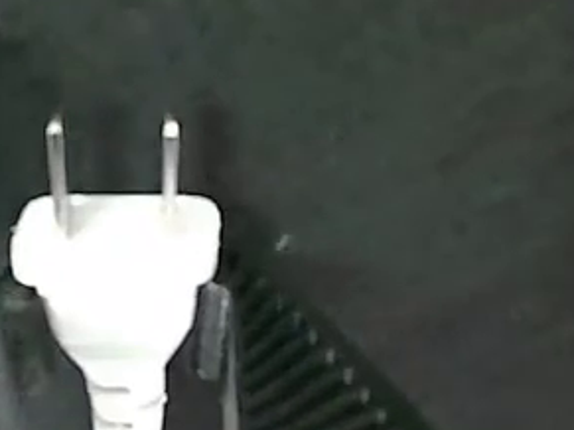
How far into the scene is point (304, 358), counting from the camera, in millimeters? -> Estimated at 106 millimeters.
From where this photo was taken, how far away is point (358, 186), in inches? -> Estimated at 4.6 inches.
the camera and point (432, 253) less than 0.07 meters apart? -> no
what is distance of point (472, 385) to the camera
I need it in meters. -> Roughly 0.133 meters.
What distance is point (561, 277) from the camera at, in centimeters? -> It's about 12.5 centimeters away.
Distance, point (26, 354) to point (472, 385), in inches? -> Looks like 2.5 inches.
